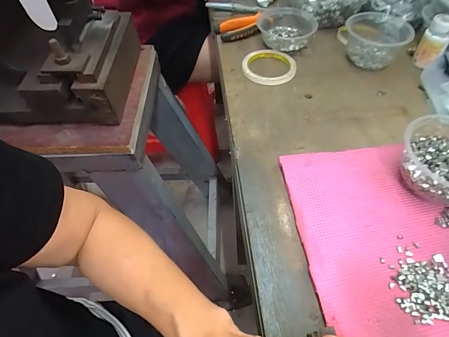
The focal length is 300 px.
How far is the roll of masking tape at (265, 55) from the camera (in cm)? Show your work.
Edges: (241, 63), (295, 72)
Actual size ≈ 10.1 cm
Size in pixels = sqrt((295 - 241)^2 + (72 - 63)^2) = 55 px
Distance = focal length * actual size / size in pixels = 300 * 10.1 / 55 = 55.1 cm
